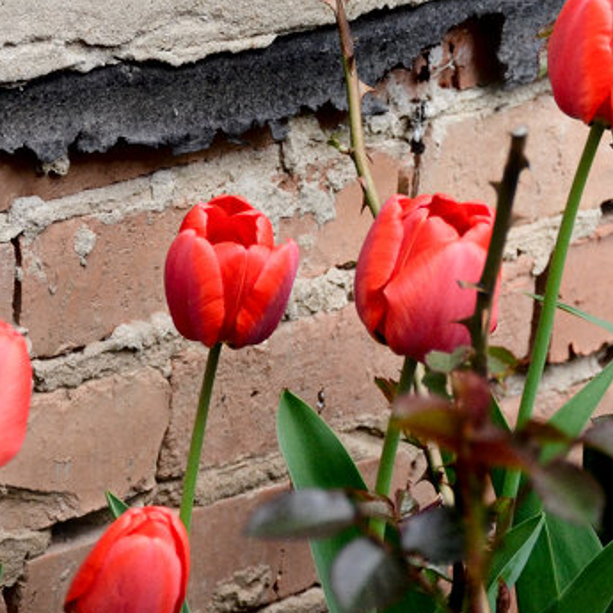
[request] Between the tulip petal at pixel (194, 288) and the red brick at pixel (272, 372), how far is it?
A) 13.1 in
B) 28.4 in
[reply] A
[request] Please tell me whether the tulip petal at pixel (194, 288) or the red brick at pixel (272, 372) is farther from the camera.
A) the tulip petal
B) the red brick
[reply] B
